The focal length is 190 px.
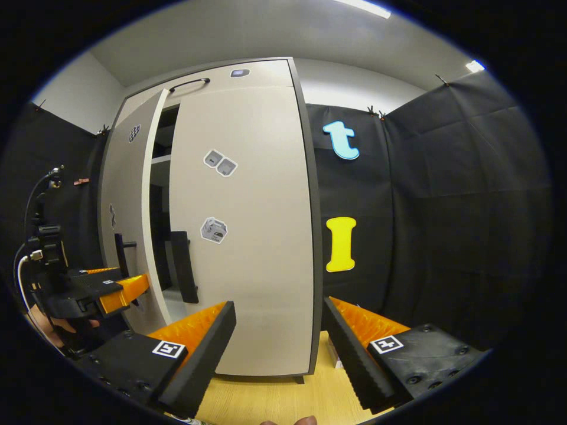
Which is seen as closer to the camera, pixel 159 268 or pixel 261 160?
pixel 261 160

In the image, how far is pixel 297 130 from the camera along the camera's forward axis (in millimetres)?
315

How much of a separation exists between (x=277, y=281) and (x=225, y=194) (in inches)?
7.33

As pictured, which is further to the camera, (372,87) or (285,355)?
(372,87)

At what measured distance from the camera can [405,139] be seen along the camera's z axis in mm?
832

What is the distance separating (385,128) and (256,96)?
100.3cm

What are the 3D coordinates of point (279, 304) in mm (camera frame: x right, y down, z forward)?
(-5, 184, 296)

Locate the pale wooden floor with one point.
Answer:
(277,398)

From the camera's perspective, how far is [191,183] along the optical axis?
0.976 feet

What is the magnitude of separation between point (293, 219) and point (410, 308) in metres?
0.983

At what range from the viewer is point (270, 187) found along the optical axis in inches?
12.00

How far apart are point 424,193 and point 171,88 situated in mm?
1113

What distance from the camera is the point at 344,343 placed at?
0.080m

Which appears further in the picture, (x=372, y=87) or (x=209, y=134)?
(x=372, y=87)

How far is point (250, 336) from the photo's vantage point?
0.290 meters

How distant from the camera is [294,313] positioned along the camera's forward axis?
297 mm

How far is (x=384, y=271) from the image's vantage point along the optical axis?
2.903ft

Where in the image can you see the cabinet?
(224, 74)

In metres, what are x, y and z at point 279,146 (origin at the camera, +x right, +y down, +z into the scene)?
(-0.007, -0.130, 0.311)
